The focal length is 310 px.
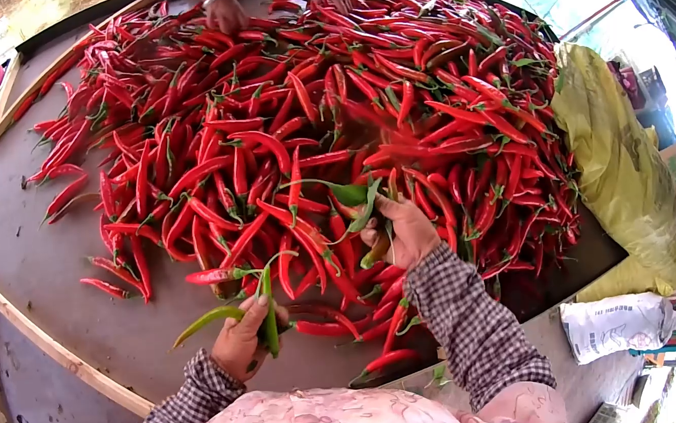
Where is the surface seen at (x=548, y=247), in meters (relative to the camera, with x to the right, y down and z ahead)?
(0.494, 0.064, 0.612)

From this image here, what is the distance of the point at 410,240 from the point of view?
368 mm

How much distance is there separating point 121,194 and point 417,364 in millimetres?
626

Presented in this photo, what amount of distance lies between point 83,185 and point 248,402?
52.5 cm

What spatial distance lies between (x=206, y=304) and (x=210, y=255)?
8.3 centimetres

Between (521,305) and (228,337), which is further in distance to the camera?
(521,305)

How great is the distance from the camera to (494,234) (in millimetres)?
545

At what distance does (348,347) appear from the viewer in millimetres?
497

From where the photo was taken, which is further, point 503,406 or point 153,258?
point 153,258

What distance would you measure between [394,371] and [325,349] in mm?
131

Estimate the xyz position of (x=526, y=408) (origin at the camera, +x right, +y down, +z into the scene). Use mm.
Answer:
(173, 165, 199)

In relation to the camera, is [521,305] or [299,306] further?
[521,305]

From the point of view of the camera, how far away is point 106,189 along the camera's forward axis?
17.90 inches

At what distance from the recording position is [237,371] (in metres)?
0.32

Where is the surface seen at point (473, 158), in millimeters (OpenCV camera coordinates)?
(269, -112, 582)

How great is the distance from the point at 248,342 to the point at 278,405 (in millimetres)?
90

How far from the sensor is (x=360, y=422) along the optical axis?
21.6 cm

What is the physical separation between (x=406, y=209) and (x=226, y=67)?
0.52m

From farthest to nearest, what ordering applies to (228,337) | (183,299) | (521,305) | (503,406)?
(521,305), (183,299), (228,337), (503,406)

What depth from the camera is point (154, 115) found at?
1.687 feet

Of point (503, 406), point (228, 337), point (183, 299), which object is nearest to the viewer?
point (503, 406)

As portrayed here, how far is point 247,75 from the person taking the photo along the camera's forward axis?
0.62 m

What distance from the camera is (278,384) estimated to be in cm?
48.2
